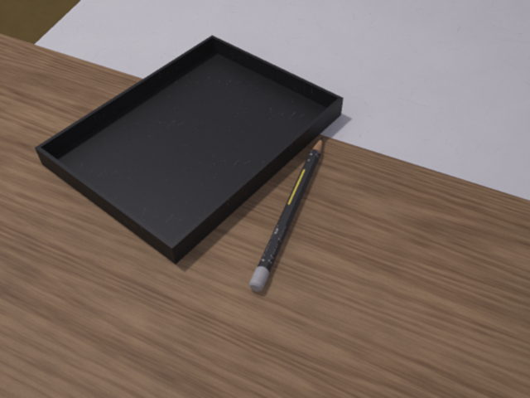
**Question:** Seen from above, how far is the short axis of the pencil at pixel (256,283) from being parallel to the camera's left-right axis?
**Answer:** about 21 deg

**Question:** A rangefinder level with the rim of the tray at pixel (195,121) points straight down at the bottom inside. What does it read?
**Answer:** about 0.012 meters

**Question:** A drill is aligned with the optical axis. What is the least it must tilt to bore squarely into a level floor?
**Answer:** about 41 deg

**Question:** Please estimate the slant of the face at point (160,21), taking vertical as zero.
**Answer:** about 90 deg

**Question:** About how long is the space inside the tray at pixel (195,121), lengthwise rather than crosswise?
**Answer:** about 0.154 meters

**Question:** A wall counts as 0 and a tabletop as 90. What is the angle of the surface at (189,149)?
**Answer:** about 90 deg

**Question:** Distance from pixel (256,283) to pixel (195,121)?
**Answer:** about 0.137 meters

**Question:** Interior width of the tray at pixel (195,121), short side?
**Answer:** about 0.115 meters

